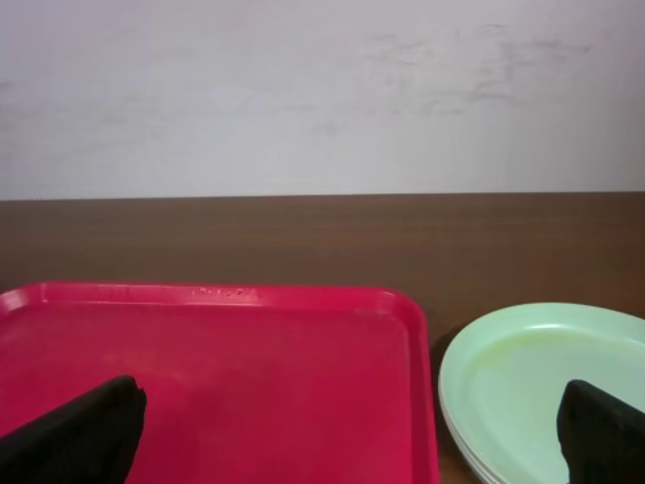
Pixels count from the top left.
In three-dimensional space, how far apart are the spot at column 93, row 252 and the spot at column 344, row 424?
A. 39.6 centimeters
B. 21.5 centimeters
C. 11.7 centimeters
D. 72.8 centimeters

A

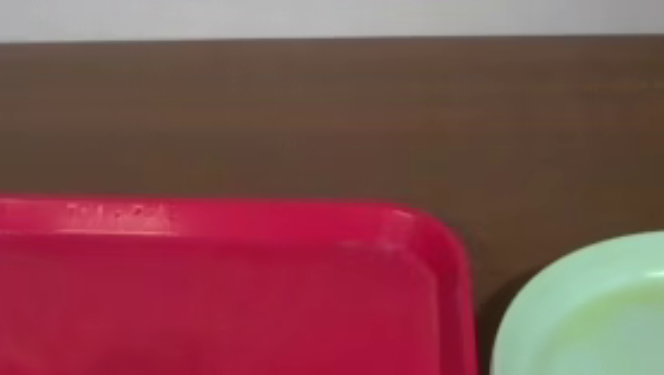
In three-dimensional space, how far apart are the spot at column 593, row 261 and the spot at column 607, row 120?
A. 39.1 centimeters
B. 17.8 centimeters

B

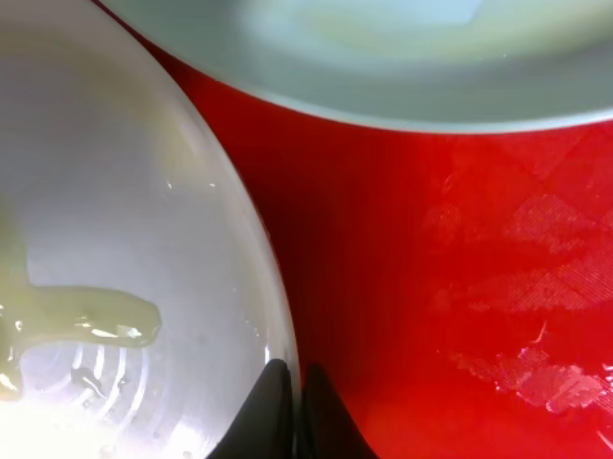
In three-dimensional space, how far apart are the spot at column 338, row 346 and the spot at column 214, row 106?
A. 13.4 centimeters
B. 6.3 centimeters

B

